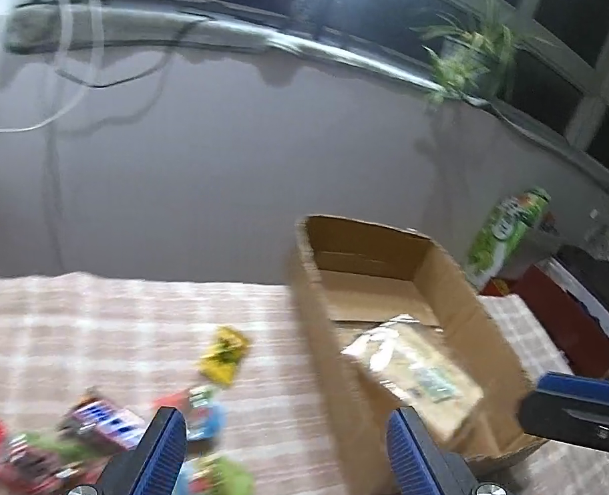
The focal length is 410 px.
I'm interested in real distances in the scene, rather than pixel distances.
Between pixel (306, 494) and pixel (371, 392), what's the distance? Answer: 9.1 cm.
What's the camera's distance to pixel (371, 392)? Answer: 28.5 cm.
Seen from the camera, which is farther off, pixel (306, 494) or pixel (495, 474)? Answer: Pixel (495, 474).
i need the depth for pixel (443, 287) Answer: 41.3 cm.
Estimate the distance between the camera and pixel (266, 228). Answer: 80.3 cm.
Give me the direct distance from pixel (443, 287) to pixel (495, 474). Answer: 19.8 cm.
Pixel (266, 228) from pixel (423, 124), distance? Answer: 37.3 cm.
